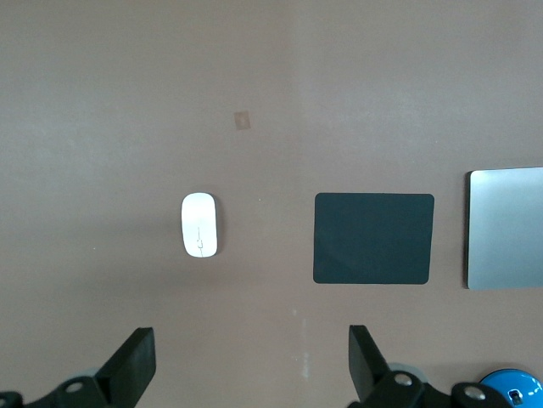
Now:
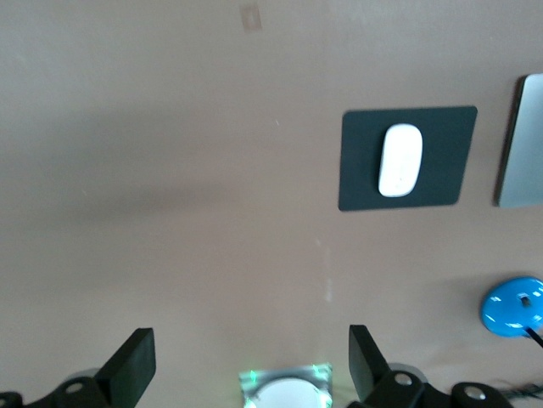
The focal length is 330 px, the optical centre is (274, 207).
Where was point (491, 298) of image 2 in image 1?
hidden
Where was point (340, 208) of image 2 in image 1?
[315, 280]
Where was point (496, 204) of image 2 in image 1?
[466, 286]
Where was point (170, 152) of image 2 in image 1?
[170, 219]
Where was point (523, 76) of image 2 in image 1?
[470, 172]
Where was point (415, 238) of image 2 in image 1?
[390, 315]
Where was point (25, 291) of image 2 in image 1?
[21, 339]
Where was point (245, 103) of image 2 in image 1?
[234, 182]
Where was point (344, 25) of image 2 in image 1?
[315, 128]
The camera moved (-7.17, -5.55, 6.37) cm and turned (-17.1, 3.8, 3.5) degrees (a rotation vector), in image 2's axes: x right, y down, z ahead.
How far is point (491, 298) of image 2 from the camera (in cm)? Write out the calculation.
In image 1: hidden, so can't triangulate
Depth ≈ 63.4 cm
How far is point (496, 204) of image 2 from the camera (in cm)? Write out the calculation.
In image 1: (466, 286)
Lens distortion: small
Corrected for the turn = (466, 286) rotated by (17.1, -3.8, -3.5) degrees = (435, 175)
Parallax in x = 435 - 496 = -61 px
Pixels from centre = 435 - 274 = 161 px
Depth = (focal length · move right - pixels from centre · move ahead) / parallax = (330 · (-7.17) - 161 · 6.37) / (-61) = (-2366.1 - 1025.57) / (-61) = -3391.67 / (-61) = 55.6 cm
